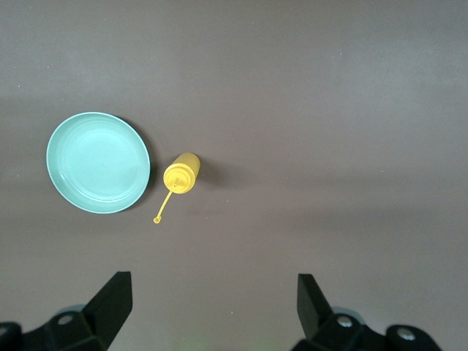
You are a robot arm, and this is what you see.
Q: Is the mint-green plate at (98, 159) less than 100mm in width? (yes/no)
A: no
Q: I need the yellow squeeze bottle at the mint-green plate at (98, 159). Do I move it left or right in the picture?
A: left
